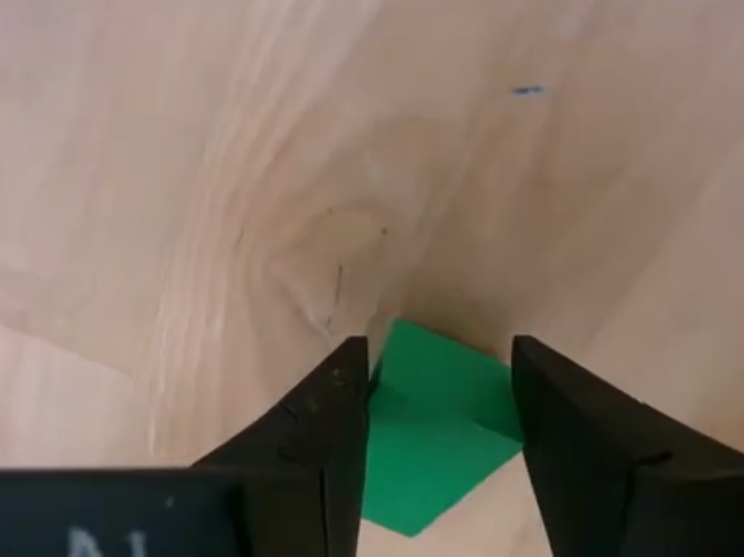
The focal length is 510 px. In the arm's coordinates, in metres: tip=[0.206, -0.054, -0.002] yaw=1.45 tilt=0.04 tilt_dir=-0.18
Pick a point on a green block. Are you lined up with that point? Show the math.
Green block: at (429, 423)
Where the gripper would land: (434, 366)
Offset right in the image ≈ -0.002 m
Offset up in the image ≈ -0.001 m
Image right, in the arm's axes = (cos(yaw), sin(yaw)) = (cos(1.45), sin(1.45)) = (0.121, 0.993)
Image up, in the arm's axes = (-sin(yaw), cos(yaw)) = (-0.993, 0.121)
Move = offset right × image right + offset up × image up = -0.002 × (0.121, 0.993) + (-0.001) × (-0.993, 0.121) = (0.001, -0.002) m
New position = tip + move = (0.206, -0.054) + (0.001, -0.002) = (0.207, -0.056) m
Length of the move = √(0.001² + (-0.002)²) = 0.002 m
Lined up (within 0.02 m)? 0.002 < 0.02, so yes
